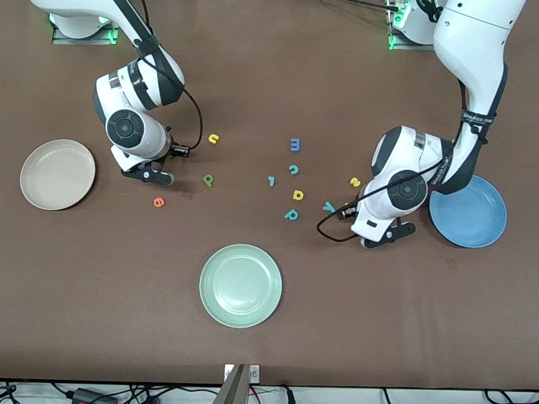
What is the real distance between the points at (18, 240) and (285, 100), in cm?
80.8
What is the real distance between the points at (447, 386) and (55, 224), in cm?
103.6
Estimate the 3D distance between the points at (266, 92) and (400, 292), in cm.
65.0
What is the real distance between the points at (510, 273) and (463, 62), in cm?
64.0
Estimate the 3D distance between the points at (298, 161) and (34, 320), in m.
0.775
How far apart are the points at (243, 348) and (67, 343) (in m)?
0.418
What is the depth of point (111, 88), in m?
0.799
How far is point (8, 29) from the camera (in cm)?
128.3
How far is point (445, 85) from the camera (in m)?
1.214
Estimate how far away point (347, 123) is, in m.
1.176
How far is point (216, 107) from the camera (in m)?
1.195
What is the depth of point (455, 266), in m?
1.045
